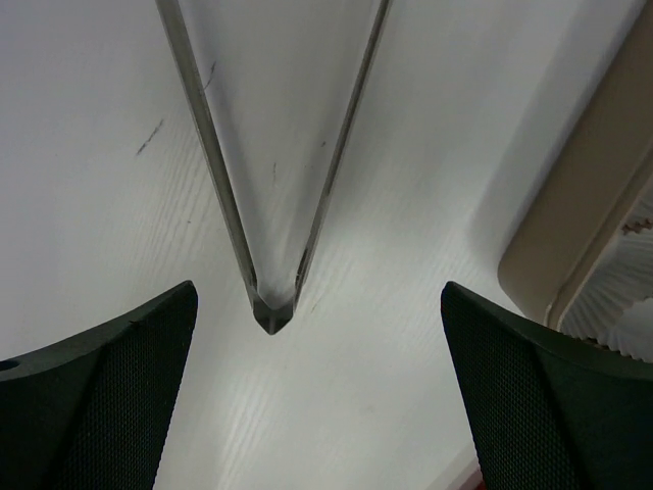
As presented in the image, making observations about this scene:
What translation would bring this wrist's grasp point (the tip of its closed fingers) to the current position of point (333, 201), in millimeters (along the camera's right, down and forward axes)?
(6, -43, 65)

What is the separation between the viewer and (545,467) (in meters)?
0.084

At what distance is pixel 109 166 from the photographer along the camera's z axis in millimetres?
210

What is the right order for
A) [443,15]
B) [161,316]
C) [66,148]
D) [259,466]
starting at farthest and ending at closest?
1. [259,466]
2. [66,148]
3. [443,15]
4. [161,316]

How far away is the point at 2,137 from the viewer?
205 mm

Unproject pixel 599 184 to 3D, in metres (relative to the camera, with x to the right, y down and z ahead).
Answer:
(0.115, -0.027, 0.168)

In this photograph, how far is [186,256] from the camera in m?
0.227

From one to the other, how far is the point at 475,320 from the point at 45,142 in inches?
8.79

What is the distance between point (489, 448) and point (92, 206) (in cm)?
21.8

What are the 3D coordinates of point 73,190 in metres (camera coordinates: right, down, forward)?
(-0.137, -0.031, 0.214)

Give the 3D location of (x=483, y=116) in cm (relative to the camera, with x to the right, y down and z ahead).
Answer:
(7.7, -6.4, 19.7)

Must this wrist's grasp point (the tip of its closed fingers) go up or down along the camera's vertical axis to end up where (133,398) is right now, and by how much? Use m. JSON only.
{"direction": "down", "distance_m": 0.020}

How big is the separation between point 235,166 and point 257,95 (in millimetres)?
38

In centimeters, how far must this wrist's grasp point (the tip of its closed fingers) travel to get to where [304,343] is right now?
10.5

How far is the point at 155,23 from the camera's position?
0.610 feet

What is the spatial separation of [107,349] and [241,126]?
140 mm

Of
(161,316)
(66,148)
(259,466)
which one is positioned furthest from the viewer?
(259,466)

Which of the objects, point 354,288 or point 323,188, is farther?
point 354,288

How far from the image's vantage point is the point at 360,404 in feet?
0.854

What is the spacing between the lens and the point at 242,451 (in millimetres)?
276

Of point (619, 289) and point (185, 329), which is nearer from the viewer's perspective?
point (185, 329)

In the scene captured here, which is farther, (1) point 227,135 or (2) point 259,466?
(2) point 259,466

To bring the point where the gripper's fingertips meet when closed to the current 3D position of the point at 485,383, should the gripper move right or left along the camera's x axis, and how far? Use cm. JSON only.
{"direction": "right", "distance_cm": 4.8}

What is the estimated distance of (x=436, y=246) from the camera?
8.72 inches

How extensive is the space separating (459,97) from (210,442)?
265 millimetres

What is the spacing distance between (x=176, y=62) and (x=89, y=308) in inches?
5.99

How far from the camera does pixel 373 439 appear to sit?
0.887 feet
